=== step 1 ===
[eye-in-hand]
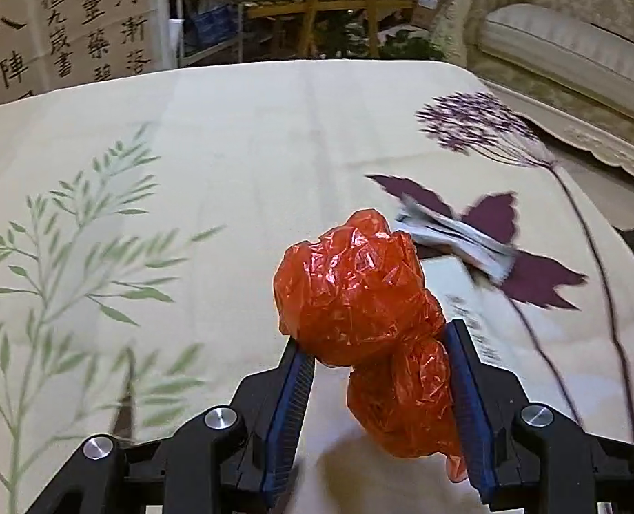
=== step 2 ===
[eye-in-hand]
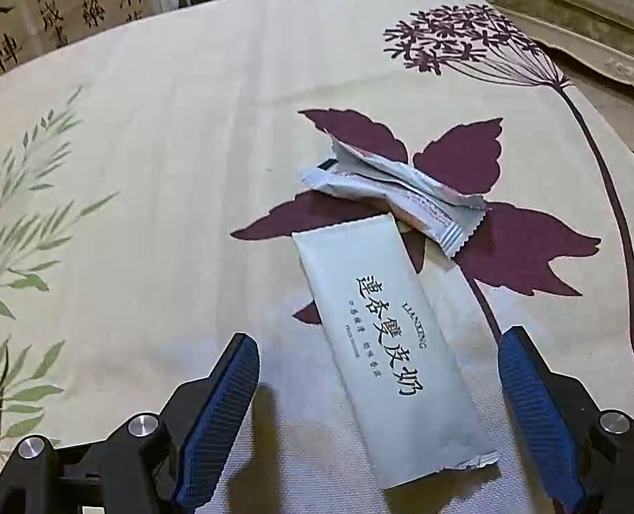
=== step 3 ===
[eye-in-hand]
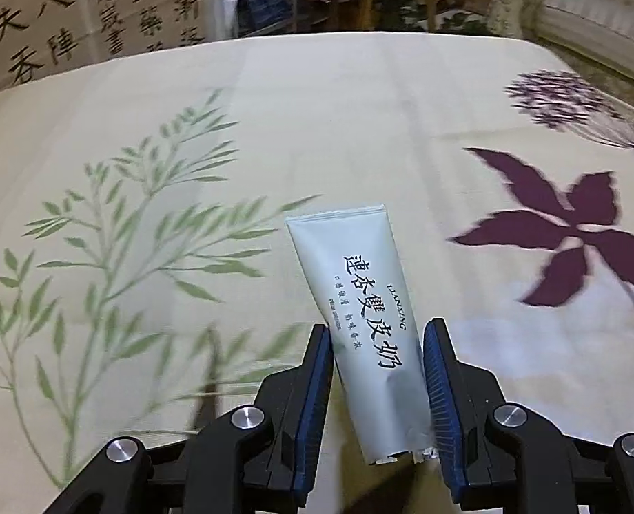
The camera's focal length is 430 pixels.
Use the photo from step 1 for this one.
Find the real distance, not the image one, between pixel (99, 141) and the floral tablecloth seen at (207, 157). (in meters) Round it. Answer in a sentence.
As the crow flies, pixel (99, 141) to the floral tablecloth seen at (207, 157) is 0.11 m.
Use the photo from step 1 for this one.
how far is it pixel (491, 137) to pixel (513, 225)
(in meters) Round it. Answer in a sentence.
Pixel (491, 137) and pixel (513, 225) sit about 0.11 m from each other.
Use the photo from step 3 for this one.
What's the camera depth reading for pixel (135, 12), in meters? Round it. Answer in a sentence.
The camera is separated from pixel (135, 12) by 0.76 m.
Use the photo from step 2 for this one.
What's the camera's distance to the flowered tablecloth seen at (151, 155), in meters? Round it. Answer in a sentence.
The z-distance from the camera to the flowered tablecloth seen at (151, 155) is 0.20 m.
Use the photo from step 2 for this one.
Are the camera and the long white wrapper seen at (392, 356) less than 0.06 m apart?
no
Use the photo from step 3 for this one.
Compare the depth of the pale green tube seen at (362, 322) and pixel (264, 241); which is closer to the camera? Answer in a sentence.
Of the pale green tube seen at (362, 322) and pixel (264, 241), nearest the camera position is the pale green tube seen at (362, 322).
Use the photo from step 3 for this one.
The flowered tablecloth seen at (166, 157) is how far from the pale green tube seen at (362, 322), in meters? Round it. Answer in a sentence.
Between the pale green tube seen at (362, 322) and the flowered tablecloth seen at (166, 157), the distance is 0.19 m.
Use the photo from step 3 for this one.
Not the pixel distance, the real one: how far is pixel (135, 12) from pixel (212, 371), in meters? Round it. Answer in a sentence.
The distance of pixel (135, 12) from pixel (212, 371) is about 0.92 m.
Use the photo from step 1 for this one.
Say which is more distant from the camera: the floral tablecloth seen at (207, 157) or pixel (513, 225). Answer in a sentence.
Of the floral tablecloth seen at (207, 157) and pixel (513, 225), the more distant from the viewpoint is the floral tablecloth seen at (207, 157).
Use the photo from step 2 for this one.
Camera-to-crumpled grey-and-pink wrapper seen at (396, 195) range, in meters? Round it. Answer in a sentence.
As far as I can tell, the crumpled grey-and-pink wrapper seen at (396, 195) is 0.15 m from the camera.
